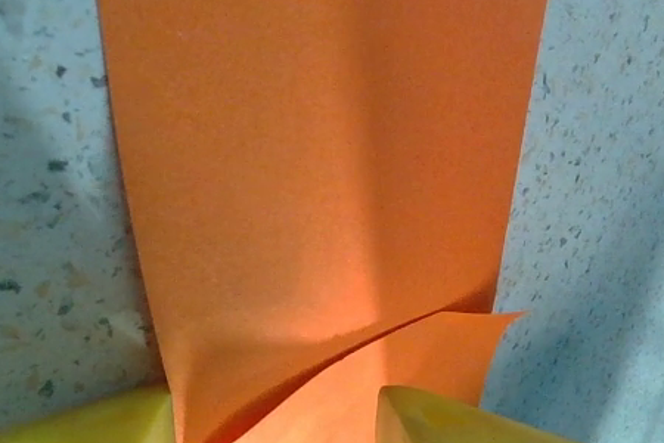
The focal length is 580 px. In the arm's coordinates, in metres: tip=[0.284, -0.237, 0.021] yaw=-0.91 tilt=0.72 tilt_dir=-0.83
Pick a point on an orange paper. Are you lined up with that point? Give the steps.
Orange paper: at (322, 16)
Where the gripper would land if it went straight down: (243, 384)
Offset right in the image ≈ 0.016 m
Offset up in the image ≈ 0.060 m
Image right, in the arm's axes = (cos(yaw), sin(yaw)) = (cos(-0.91), sin(-0.91)) = (0.614, -0.790)
Image up, in the arm's axes = (-sin(yaw), cos(yaw)) = (0.790, 0.614)
Move = offset right · image right + offset up · image up = 0.016 · (0.614, -0.790) + 0.060 · (0.790, 0.614) = (0.057, 0.024) m
Target = tip + move = (0.284, -0.237) + (0.057, 0.024) = (0.341, -0.213) m
Distance to move = √(0.057² + 0.024²) = 0.062 m
Lined up (within 0.02 m)? 0.062 ≥ 0.02, so no
